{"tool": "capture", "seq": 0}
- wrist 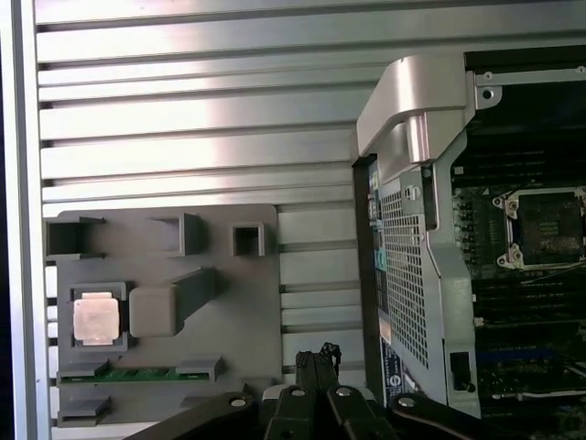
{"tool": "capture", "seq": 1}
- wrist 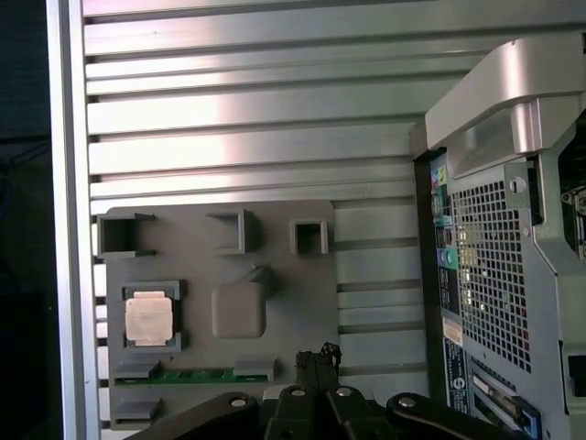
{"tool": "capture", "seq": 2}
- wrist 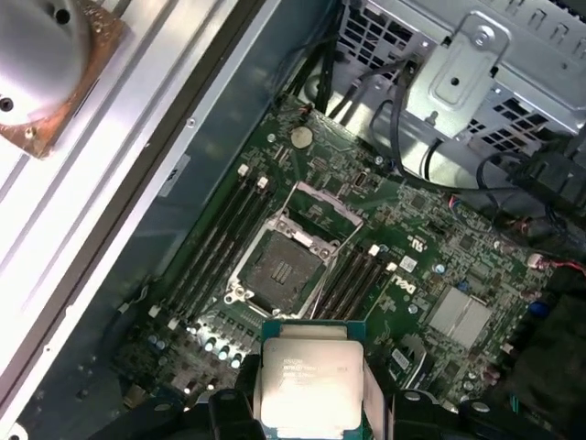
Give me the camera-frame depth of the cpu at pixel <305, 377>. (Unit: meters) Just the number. 0.151
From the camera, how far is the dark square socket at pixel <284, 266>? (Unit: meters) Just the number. 0.332
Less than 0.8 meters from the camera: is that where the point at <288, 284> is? yep
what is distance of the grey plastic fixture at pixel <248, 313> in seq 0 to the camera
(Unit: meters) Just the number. 0.353
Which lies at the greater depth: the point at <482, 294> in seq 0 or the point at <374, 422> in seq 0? point at <482, 294> in seq 0
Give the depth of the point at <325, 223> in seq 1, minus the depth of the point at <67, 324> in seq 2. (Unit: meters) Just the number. 0.118
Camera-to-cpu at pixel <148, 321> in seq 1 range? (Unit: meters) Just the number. 0.328
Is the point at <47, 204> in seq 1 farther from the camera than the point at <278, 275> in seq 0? yep
